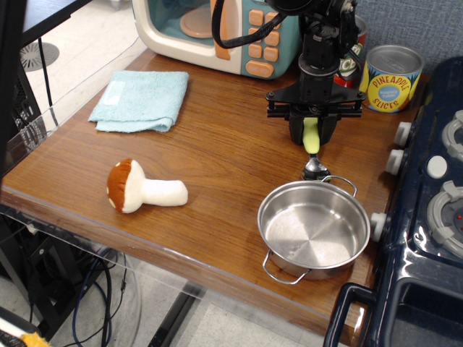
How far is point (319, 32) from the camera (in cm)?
39.8
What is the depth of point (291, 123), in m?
0.478
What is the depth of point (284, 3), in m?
0.309
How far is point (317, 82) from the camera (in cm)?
43.4
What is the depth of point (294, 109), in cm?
47.1
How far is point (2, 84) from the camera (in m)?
0.144
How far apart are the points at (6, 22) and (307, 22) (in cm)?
32.3
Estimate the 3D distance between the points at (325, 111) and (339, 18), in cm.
12.3
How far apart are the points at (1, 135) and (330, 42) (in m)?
0.310
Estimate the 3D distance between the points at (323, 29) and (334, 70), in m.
0.040
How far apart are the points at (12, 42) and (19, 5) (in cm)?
1.2
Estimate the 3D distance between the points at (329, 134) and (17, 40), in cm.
39.0
